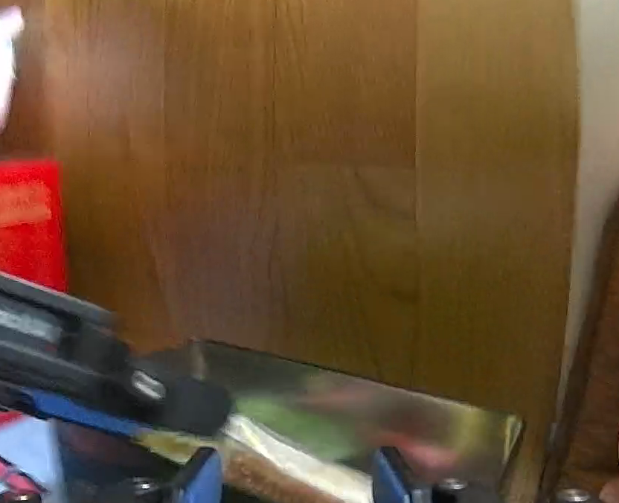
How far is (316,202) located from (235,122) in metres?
0.076

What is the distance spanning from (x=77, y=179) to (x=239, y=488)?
13.07 inches

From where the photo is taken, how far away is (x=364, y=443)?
0.227 metres

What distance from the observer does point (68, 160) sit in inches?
17.00

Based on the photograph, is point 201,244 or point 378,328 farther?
point 201,244

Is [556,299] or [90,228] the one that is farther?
[90,228]

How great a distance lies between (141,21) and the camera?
0.376m

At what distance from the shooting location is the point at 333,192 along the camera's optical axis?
33.3cm

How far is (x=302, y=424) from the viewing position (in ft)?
0.795

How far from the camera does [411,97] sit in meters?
0.300

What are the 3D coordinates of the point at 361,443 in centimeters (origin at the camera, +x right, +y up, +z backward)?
(2.3, -8.2, -22.7)

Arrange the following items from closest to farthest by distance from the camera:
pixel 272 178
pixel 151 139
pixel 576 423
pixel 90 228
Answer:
pixel 576 423 < pixel 272 178 < pixel 151 139 < pixel 90 228

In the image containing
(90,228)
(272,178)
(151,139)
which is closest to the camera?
(272,178)

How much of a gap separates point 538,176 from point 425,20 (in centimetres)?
10.6

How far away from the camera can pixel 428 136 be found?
300mm

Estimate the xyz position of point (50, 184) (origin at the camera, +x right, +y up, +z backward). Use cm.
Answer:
(-19.3, 5.5, -38.6)

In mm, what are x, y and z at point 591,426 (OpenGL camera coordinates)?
(168, -98, -286)

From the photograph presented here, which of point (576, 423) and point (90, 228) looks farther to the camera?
point (90, 228)

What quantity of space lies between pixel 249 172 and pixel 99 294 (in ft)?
0.593

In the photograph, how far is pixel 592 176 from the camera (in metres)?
0.278

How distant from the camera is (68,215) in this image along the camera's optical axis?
0.439m

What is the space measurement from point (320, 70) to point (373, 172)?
7.0 cm

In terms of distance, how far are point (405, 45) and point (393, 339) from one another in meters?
0.177
